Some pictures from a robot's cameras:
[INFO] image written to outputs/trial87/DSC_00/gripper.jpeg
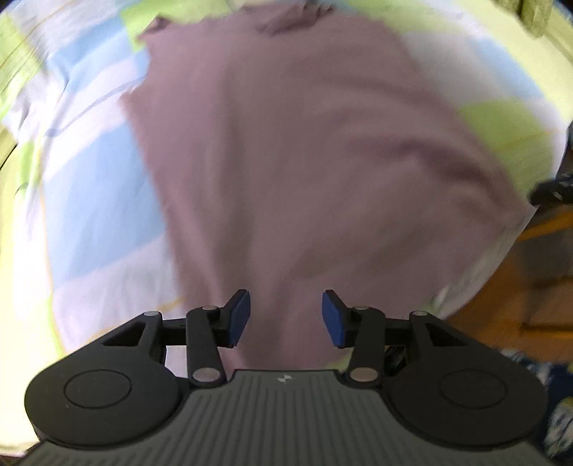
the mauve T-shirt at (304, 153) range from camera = 20.3 centimeters
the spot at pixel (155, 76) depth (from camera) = 23.9 centimeters
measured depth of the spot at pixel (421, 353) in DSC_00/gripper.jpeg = 6.6 centimeters
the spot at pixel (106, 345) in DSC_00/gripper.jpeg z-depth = 6.4 centimeters
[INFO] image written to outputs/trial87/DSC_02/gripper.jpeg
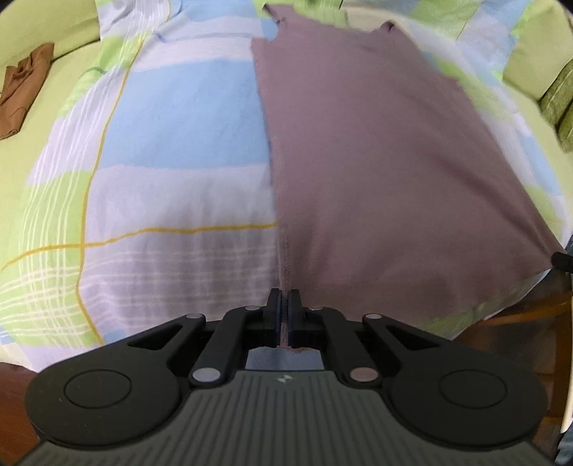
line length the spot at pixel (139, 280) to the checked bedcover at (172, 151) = 9.1 centimeters
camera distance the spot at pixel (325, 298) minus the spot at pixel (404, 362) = 9.5 centimeters
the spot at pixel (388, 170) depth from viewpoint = 19.8 centimeters
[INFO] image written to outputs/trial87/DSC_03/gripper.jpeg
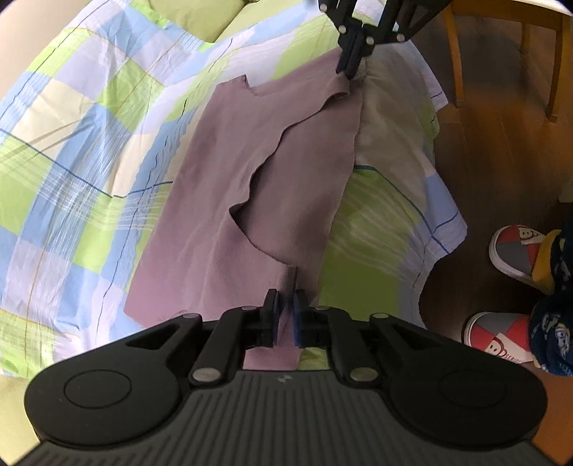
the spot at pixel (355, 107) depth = 18.5 centimeters
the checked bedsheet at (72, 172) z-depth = 45.3 centimeters
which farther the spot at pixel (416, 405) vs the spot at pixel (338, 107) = the spot at pixel (338, 107)
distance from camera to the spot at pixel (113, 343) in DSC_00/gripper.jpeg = 7.3 centimeters
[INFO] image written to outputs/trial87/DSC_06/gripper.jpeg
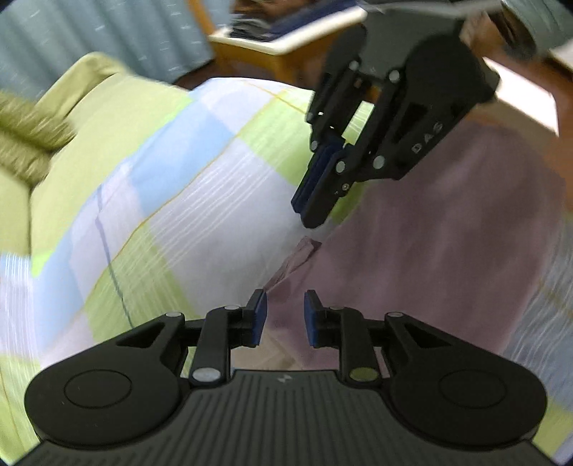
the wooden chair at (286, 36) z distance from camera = 50.0 centimeters
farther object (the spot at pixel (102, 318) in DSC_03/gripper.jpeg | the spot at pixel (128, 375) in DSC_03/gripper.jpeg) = the spot at pixel (102, 318) in DSC_03/gripper.jpeg
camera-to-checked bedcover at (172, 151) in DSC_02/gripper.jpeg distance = 16.8 centimeters
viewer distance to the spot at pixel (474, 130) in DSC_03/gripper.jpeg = 65.4 centimeters
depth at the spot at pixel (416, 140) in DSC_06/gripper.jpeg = 11.0 centimeters
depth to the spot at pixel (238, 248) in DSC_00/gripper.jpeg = 18.5 centimeters
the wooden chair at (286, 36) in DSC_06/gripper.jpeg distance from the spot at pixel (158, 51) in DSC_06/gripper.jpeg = 104.6 centimeters
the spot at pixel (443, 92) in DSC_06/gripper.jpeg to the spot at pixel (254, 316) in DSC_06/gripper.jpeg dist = 12.4 centimeters
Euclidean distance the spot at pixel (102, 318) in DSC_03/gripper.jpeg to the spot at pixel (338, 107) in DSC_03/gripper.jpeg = 40.6 centimeters
